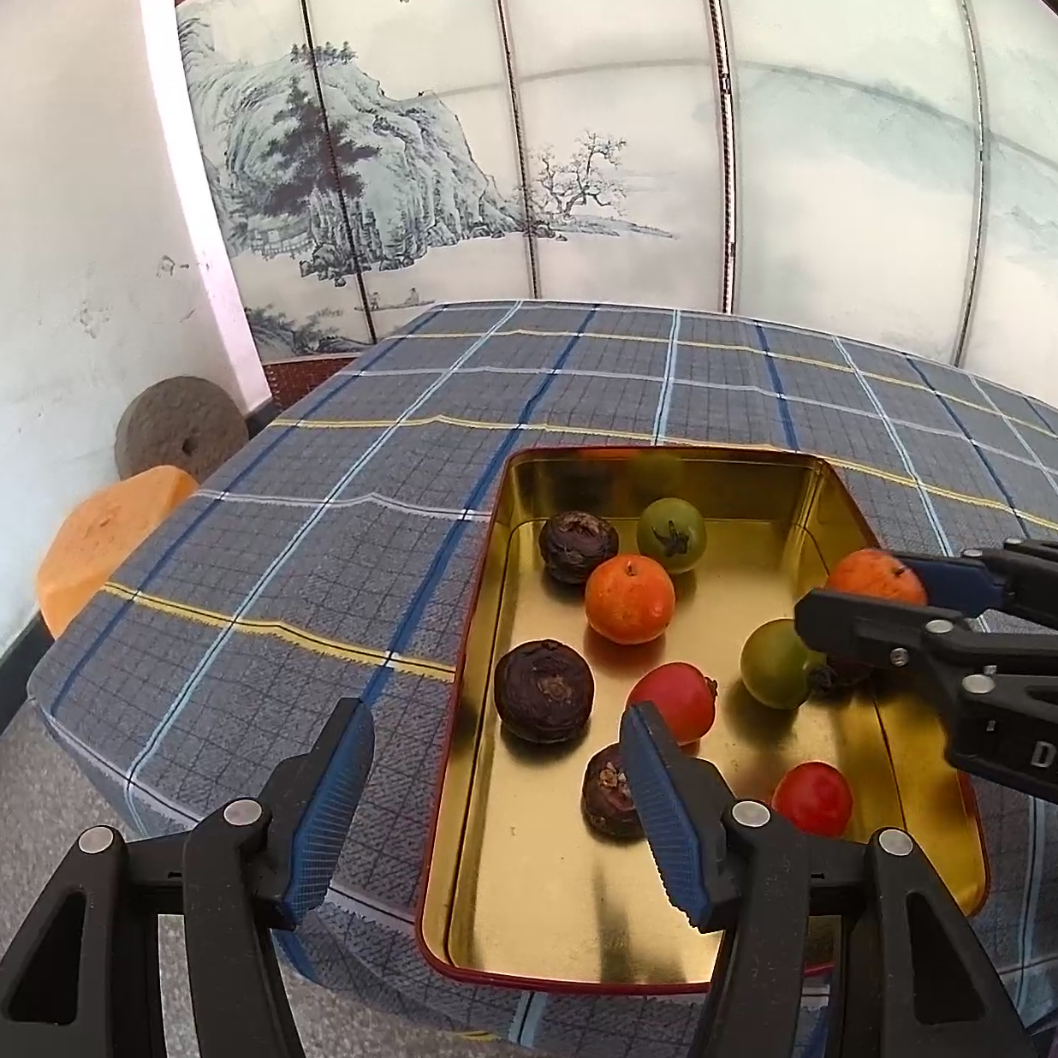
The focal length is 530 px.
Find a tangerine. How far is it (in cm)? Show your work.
Position in the image: (631, 597)
Edge pixels: (630, 554), (630, 644)
Size in pixels = 644 - 554 = 90 px
True size ~ 3.9 cm
Distance = focal length * true size / size in pixels = 530 * 3.9 / 90 = 23.0 cm
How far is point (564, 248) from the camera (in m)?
0.995
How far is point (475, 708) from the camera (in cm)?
19.1
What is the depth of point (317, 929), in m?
0.152
